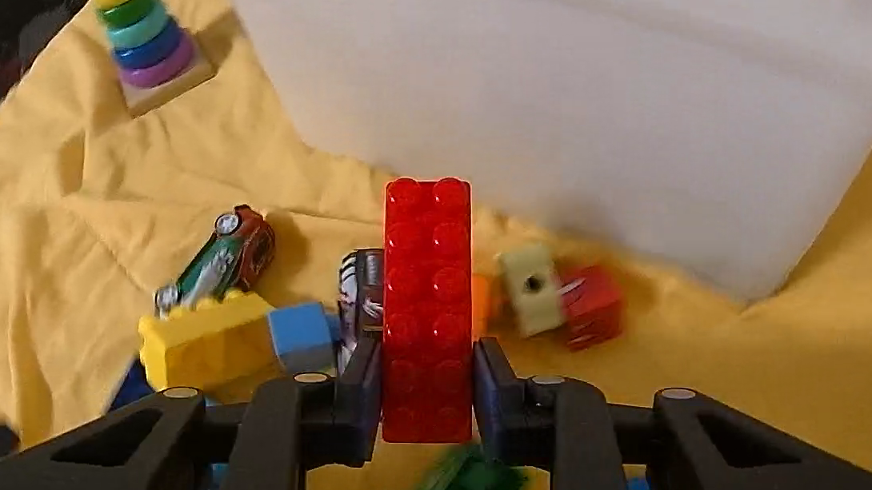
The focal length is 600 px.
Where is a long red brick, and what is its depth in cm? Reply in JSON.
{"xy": [428, 309], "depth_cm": 13.8}
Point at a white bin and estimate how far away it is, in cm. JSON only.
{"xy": [594, 29], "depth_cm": 14.1}
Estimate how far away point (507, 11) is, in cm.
15.1
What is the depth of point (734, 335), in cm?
18.7
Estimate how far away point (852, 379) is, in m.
0.164
